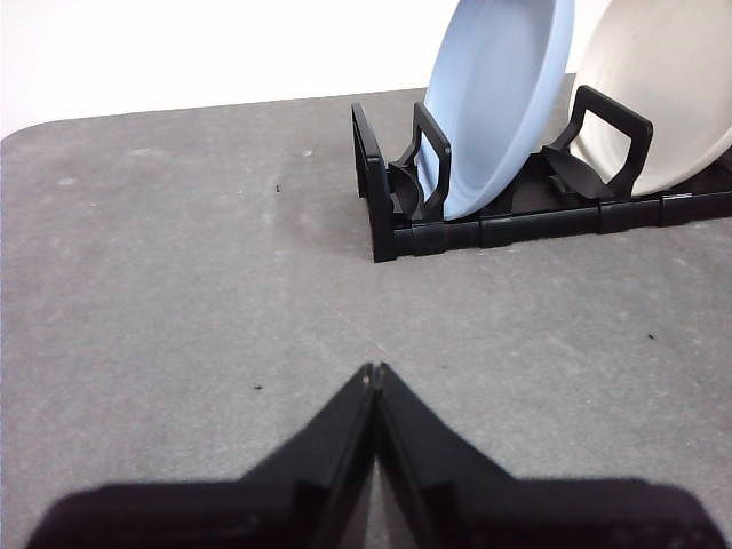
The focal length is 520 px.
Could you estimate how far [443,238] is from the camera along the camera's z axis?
0.372 m

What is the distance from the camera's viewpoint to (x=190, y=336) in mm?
319

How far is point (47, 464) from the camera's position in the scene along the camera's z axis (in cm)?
25.0

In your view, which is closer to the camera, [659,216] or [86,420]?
[86,420]

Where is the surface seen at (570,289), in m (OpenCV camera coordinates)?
(0.126, 0.010, 0.335)

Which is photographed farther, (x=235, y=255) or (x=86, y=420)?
(x=235, y=255)

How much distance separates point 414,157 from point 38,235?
325 millimetres

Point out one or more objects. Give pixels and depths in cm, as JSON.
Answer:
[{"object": "blue plate", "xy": [503, 103], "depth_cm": 37.1}, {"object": "yellow plate", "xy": [663, 92], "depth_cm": 40.7}, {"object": "table", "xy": [172, 285], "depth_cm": 36.6}]

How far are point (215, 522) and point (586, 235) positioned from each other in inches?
15.06

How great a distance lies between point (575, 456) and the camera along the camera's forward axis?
238mm

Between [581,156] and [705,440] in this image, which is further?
[581,156]

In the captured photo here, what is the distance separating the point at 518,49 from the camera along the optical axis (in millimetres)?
362

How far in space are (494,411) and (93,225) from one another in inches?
14.45

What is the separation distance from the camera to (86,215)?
460 mm

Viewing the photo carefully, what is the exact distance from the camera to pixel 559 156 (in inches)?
17.49

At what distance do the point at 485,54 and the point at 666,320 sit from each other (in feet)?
0.781

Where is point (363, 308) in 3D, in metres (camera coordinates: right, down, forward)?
(-0.007, 0.021, 0.334)

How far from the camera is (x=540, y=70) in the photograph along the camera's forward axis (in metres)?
0.287
